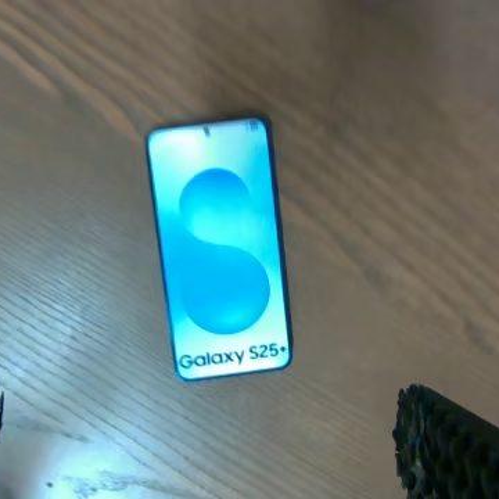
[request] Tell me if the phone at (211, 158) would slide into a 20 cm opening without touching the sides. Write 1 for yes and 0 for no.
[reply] 1
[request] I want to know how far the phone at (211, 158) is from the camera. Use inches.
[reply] 10.7 in
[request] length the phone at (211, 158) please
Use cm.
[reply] 15.6 cm
